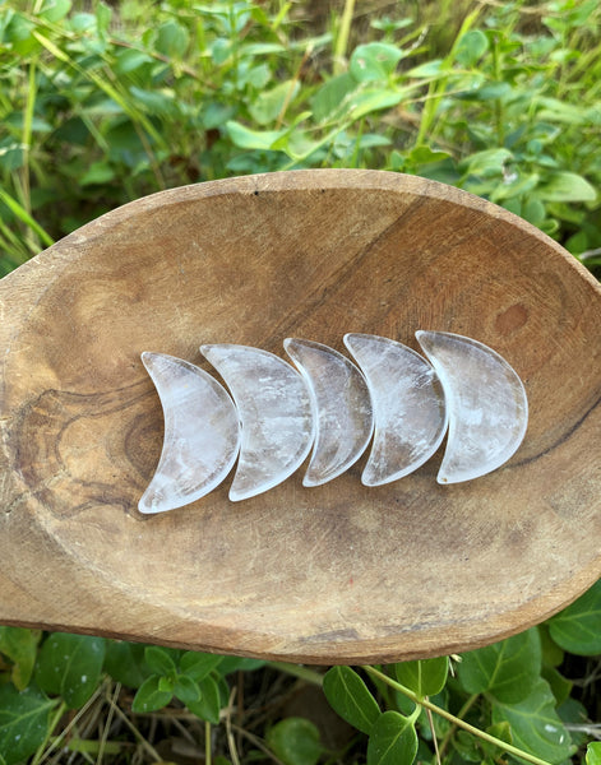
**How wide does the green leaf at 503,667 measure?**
Maybe 2.1 cm.

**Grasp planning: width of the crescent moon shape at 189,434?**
The crescent moon shape at 189,434: about 1.9 cm.

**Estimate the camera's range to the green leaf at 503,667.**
That's 25.4 cm.

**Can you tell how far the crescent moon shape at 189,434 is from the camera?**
Looks like 25.5 cm.

